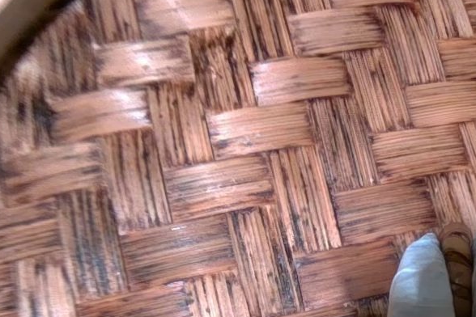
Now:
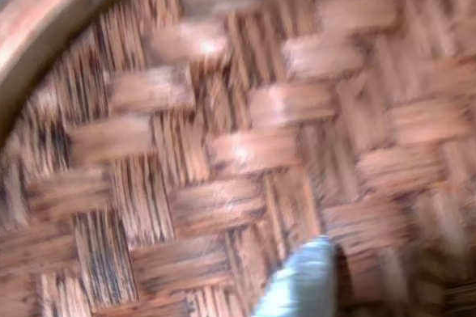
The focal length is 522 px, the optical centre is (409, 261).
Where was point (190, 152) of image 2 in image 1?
[189, 129]
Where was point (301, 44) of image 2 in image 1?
[311, 18]
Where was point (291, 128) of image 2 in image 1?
[300, 105]
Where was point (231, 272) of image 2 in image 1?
[235, 260]
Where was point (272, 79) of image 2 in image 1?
[279, 54]
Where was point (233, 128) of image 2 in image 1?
[237, 104]
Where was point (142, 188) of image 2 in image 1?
[135, 167]
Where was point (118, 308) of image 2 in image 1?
[106, 299]
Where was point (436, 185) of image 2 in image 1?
[456, 169]
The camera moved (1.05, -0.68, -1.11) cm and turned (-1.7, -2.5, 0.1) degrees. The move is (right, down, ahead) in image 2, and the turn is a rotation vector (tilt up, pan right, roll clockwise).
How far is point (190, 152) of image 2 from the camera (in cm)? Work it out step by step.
Same point in image 1: (189, 129)
Lens distortion: small
Without the rotation = (189, 129) rotated by (1.7, 2.5, -0.1) degrees = (214, 115)
Parallax in y = 115 - 152 = -37 px
Pixels from centre = 115 - 261 = -146 px
Depth = (focal length · move down - pixels from centre · move ahead) / parallax = (522 · (-0.68) - (-146) · (-1.11)) / (-37) = (-354.96 - 162.06) / (-37) = -517.02 / (-37) = 14.0 cm
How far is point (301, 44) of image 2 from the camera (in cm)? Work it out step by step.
Same point in image 1: (311, 18)
Lens distortion: small
Without the rotation = (311, 18) rotated by (1.7, 2.5, -0.1) degrees = (333, 1)
Parallax in y = 1 - 44 = -43 px
Pixels from centre = 1 - 261 = -260 px
Depth = (focal length · move down - pixels from centre · move ahead) / parallax = (522 · (-0.68) - (-260) · (-1.11)) / (-43) = (-354.96 - 288.6) / (-43) = -643.56 / (-43) = 15.0 cm
